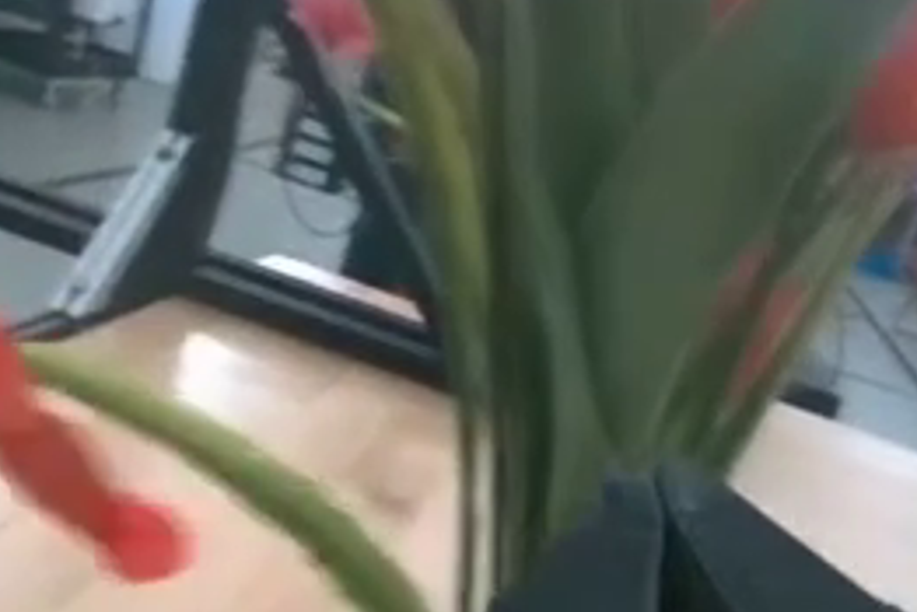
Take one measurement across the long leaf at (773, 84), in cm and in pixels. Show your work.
True span ≈ 1.5 cm
Endpoints: (706, 43), (834, 122)
Apparent span = √((834 - 706)² + (122 - 43)²) = 150 px
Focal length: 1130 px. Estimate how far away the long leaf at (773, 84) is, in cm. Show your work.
Depth = focal length × true span / apparent span = 1130 × 1.5 / 150 = 11.3 cm
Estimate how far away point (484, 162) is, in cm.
12.5
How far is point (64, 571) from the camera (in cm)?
43.0
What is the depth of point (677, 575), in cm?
8.9
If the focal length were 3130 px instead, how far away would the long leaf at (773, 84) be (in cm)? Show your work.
Depth = focal length × true span / apparent span = 3130 × 1.5 / 150 = 31.3 cm
